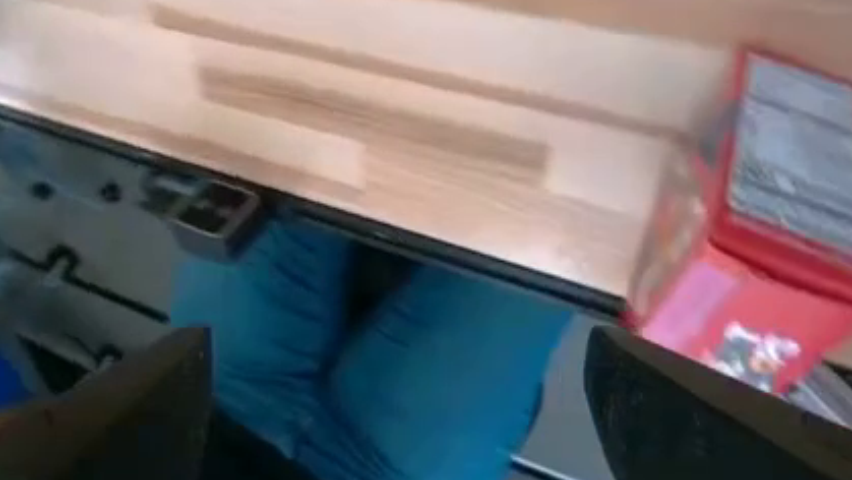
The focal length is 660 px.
The distance from the gripper fingertips to the red box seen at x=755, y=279 is what?
Answer: 11.7 centimeters
